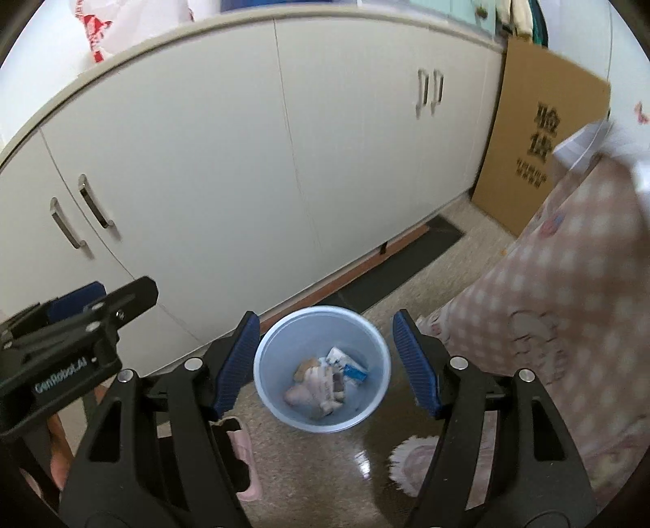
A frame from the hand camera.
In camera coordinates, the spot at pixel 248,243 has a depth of 0.50 m.
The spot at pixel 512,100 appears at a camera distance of 0.61 m.
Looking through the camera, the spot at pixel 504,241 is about 0.89 m away.
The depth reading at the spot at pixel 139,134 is 0.25 m.
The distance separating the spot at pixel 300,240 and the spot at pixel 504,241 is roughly 0.89 m.
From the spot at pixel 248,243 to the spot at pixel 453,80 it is 0.69 m.
